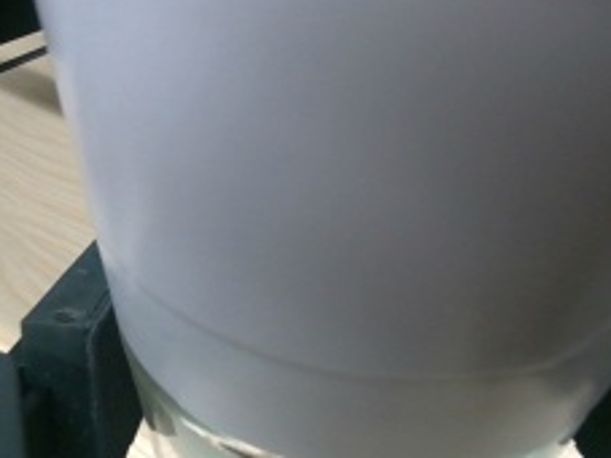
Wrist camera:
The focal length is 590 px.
Q: How much distance separates the camera from the surface at (111, 448)? (Unit: centimeters)
A: It's roughly 7.5cm from the lens.
Q: How far from the camera would you say the surface at (402, 189) is? (Unit: centimeters)
A: 4.2cm, roughly.
Q: Give the depth of the surface at (423, 308) relative to the camera. (Unit: centimeters)
A: I'd estimate 4.9cm.
Q: Estimate the distance between the camera and the surface at (39, 214). (Unit: centimeters)
A: The depth is 38.7cm.
Q: Give me the depth of the surface at (109, 410). (Unit: centimeters)
A: It's roughly 7.4cm from the lens.
Q: Distance of the surface at (563, 332) from the lens? (Unit: centimeters)
A: 5.4cm or so.
